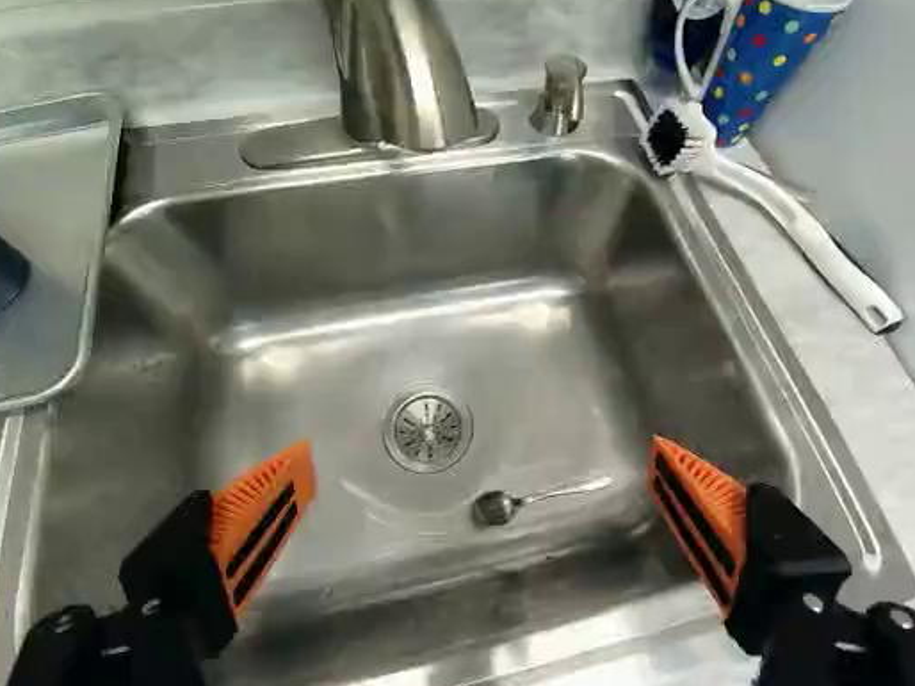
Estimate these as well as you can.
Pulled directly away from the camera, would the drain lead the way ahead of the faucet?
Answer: yes
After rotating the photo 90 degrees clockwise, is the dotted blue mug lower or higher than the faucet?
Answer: lower
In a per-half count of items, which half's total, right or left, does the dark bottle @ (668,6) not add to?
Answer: left
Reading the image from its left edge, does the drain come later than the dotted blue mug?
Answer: no
